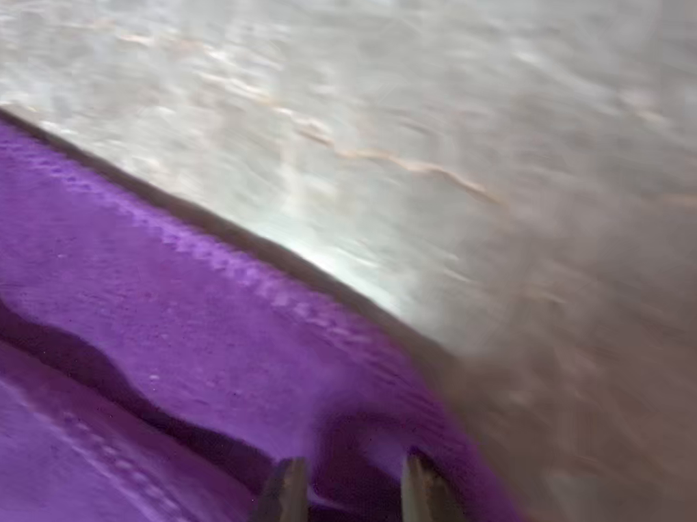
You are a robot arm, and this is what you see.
Depth estimate for the dishcloth at [20, 389], please. In cm, please.
=> About 12.2 cm.
Is the gripper more to the left than the dishcloth at [20, 389] is? Answer yes or no.
=> No.
